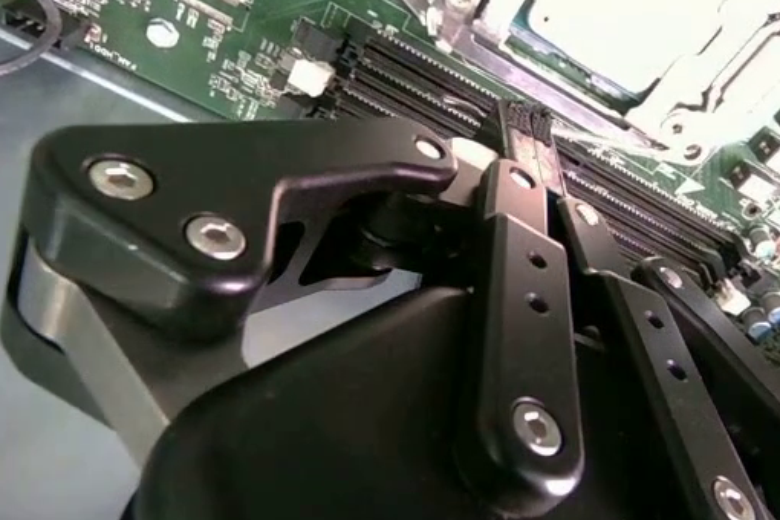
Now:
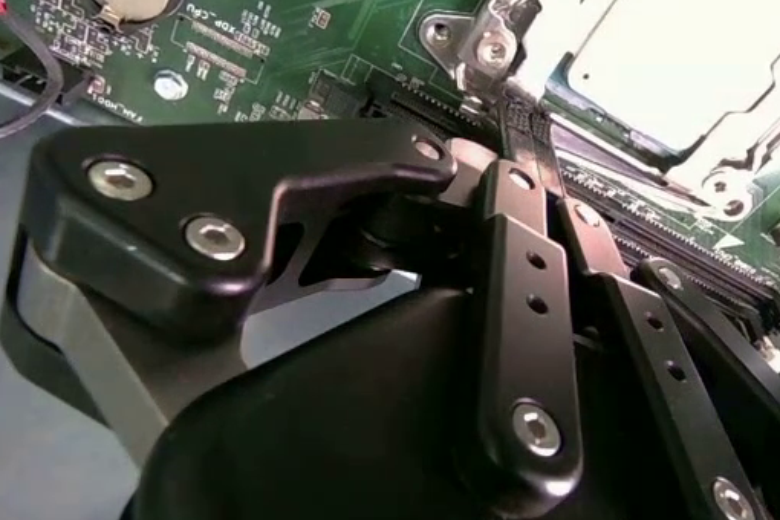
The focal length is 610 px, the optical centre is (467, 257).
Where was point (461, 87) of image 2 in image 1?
[431, 33]
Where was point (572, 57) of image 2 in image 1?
[533, 0]
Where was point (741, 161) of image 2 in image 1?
[696, 104]
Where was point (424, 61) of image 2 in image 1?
[397, 9]
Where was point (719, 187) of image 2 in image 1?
[677, 129]
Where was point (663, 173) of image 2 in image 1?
[623, 116]
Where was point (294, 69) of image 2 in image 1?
[277, 17]
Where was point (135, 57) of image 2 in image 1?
[129, 6]
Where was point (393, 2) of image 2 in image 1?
out of view
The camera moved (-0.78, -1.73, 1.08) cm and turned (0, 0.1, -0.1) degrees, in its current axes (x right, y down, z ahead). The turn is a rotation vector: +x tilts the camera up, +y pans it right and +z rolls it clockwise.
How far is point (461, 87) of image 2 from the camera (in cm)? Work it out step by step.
Match in image 1: (431, 33)
Lens distortion: small
With the camera's turn undone = (431, 33) rotated by (0, -0.1, 0.1) degrees = (430, 33)
Shift in y = 33 - 87 = -54 px
Pixels from centre = 33 - 257 = -224 px
Depth = (focal length * move down - pixels from centre * move ahead) / shift = (610 * (-1.73) - (-224) * 1.08) / (-54) = (-1055.3 - (-241.92)) / (-54) = -813.38 / (-54) = 15.1 cm
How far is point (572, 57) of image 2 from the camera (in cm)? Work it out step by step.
Match in image 1: (533, 0)
Lens distortion: small
With the camera's turn undone = (533, 0) rotated by (0, -0.1, 0.1) degrees = (532, 0)
Shift in y = 0 - 57 = -57 px
Pixels from centre = 0 - 257 = -257 px
Depth = (focal length * move down - pixels from centre * move ahead) / shift = (610 * (-1.73) - (-257) * 1.08) / (-57) = (-1055.3 - (-277.56)) / (-57) = -777.74 / (-57) = 13.6 cm
